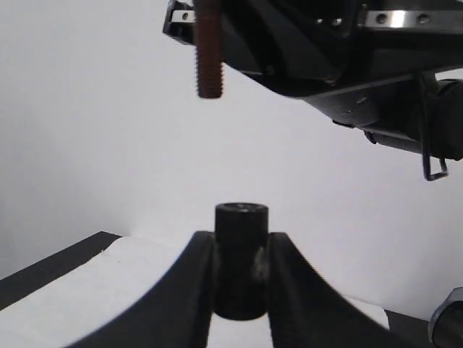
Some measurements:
How long is the black sleeve physically? 3.3 cm.
Would you mind estimating how wide the black sleeve is? 1.5 cm.
How far is the black sleeve from me, looking through this camera? 10.3 cm.
